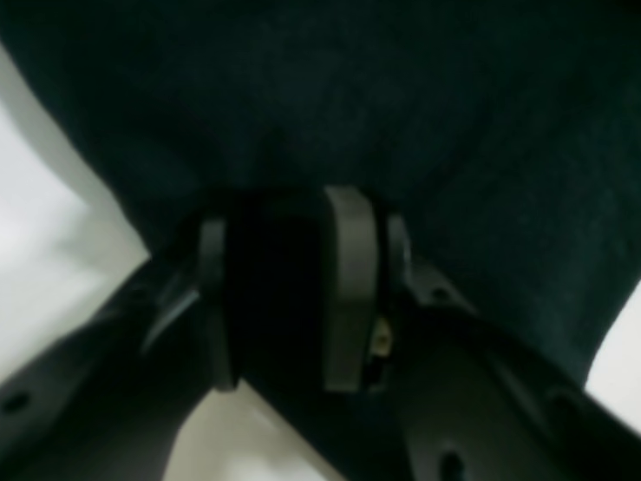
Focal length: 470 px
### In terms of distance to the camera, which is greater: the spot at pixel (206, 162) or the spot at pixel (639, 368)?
The spot at pixel (639, 368)

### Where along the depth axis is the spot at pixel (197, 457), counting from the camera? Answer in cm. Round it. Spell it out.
Twelve centimetres

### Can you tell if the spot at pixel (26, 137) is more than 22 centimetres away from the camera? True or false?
False

